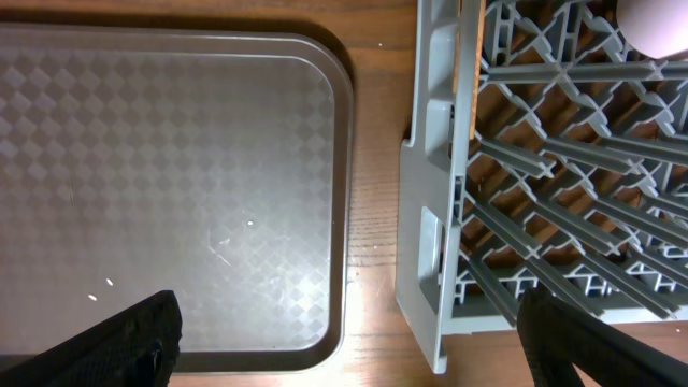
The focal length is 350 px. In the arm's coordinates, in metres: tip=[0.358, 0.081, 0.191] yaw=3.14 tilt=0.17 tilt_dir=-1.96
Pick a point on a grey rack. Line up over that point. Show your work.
Grey rack: pixel (629, 289)
Spot straight below the gripper: (326, 169)
Error right in the image ≈ 0.237 m
Error up in the image ≈ -0.087 m
Image right, in the arm's axes = (cos(yaw), sin(yaw)) = (cos(3.14), sin(3.14)) = (-1.000, 0.002)
Image up, in the arm's axes = (-sin(yaw), cos(yaw)) = (-0.002, -1.000)
Move = error right × image right + error up × image up = 0.237 × (-1.000, 0.002) + (-0.087) × (-0.002, -1.000) = (-0.237, 0.087) m
Goal = tip + move = (0.358, 0.081) + (-0.237, 0.087) = (0.121, 0.168) m
Distance to move = √((-0.237)² + 0.087²) = 0.252 m
Lined up before the move (within 0.02 m)? 0.252 ≥ 0.02, so no
